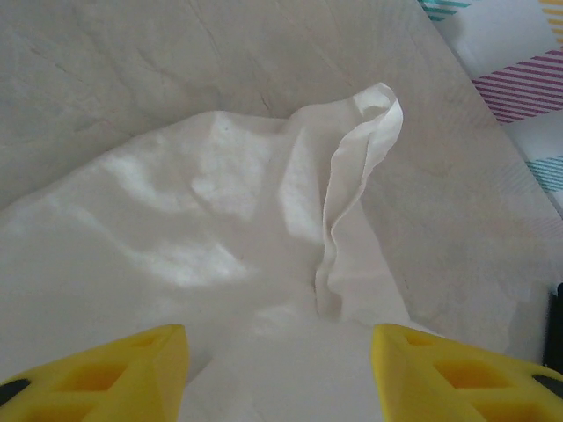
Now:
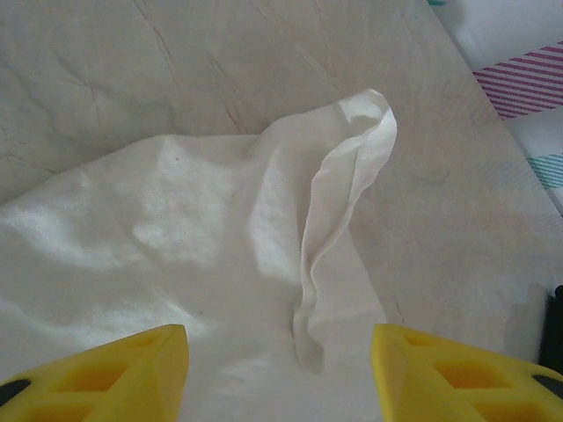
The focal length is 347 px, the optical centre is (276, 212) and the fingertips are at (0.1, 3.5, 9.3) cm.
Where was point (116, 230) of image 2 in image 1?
[179, 182]
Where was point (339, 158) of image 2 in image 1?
[354, 141]
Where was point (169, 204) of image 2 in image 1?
[219, 165]
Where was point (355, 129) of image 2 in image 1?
[367, 117]
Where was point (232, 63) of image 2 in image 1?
[266, 61]
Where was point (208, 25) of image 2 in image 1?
[248, 29]
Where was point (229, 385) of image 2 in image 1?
[261, 326]
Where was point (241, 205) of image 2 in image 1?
[274, 172]
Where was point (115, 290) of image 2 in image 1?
[178, 229]
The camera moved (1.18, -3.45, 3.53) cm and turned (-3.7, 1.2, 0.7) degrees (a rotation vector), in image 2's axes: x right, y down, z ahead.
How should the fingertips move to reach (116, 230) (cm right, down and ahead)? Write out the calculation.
Same point in image 1: (179, 182)
Lens distortion: small
Without the rotation = (179, 182) rotated by (3.7, -1.2, -0.7) degrees = (170, 160)
Parallax in y = 160 - 230 = -70 px
Pixels from centre = 160 - 212 = -52 px
Depth = (focal length * move down - pixels from centre * move ahead) / parallax = (347 * (-3.45) - (-52) * 3.53) / (-70) = (-1197.15 - (-183.56)) / (-70) = -1013.59 / (-70) = 14.5 cm
Right of the camera = (x - centre x) * depth / focal length = (116 - 276) * 14.5 / 347 = -6.7 cm
Down from the camera = (y - centre y) * depth / focal length = (230 - 212) * 14.5 / 347 = 0.8 cm
Offset = (right, down, depth) - fingertips = (-6.7, 0.8, 14.5) - (0.1, 3.5, 9.3) = (-6.8, -2.7, 5.2) cm
Between the fingers? no
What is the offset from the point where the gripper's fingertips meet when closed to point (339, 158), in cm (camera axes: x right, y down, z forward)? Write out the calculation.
Same point in image 1: (354, 141)
Lens distortion: small
Without the rotation = (354, 141) rotated by (3.7, -1.2, -0.7) degrees = (347, 117)
Parallax in y = 117 - 158 = -41 px
Pixels from centre = 117 - 212 = -95 px
Depth = (focal length * move down - pixels from centre * move ahead) / parallax = (347 * (-3.45) - (-95) * 3.53) / (-41) = (-1197.15 - (-335.35)) / (-41) = -861.8 / (-41) = 21.0 cm
Right of the camera = (x - centre x) * depth / focal length = (339 - 276) * 21.0 / 347 = 3.8 cm
Down from the camera = (y - centre y) * depth / focal length = (158 - 212) * 21.0 / 347 = -3.3 cm
Offset = (right, down, depth) - fingertips = (3.8, -3.3, 21.0) - (0.1, 3.5, 9.3) = (3.7, -6.8, 11.7) cm
Between the fingers? no
